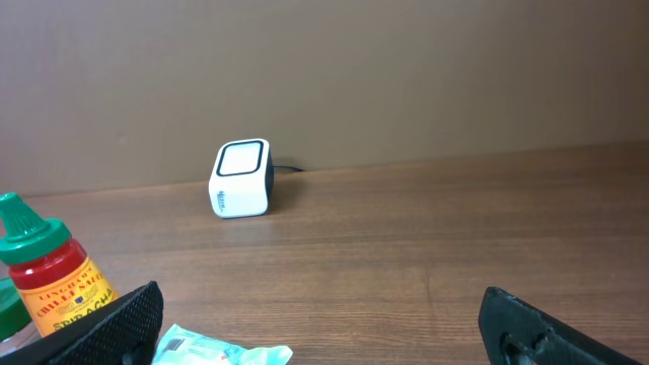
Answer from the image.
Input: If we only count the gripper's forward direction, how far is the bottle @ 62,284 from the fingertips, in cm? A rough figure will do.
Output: Approx. 11 centimeters.
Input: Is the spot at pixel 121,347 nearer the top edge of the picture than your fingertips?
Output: No.
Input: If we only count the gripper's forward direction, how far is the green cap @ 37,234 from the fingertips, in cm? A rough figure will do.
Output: Approx. 12 centimeters.
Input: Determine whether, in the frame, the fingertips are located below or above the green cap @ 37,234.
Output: Below.
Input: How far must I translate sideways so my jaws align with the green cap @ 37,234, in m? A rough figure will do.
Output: Left by 0.20 meters.
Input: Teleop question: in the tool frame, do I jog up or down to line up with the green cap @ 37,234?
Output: Down.
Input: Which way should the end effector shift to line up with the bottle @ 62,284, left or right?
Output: Left.
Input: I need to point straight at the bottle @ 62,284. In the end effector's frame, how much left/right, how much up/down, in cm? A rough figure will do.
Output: Left by 19 centimeters, down by 9 centimeters.
